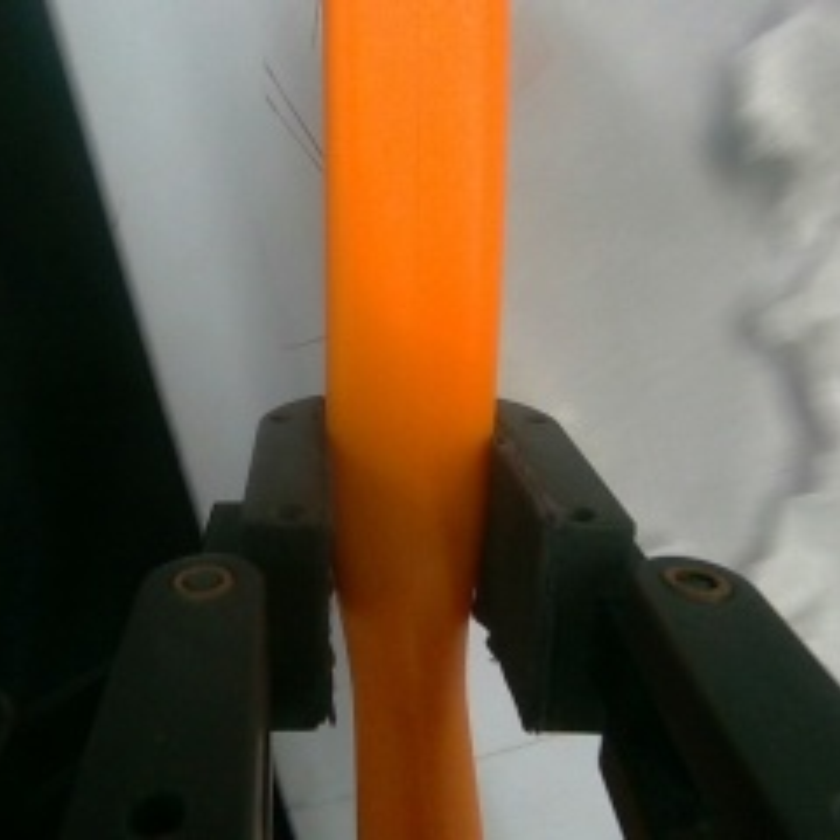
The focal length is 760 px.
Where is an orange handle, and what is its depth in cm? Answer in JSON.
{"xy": [414, 50], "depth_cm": 8.3}
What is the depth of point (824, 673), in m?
0.059
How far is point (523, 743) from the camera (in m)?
0.175
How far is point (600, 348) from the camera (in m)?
0.179
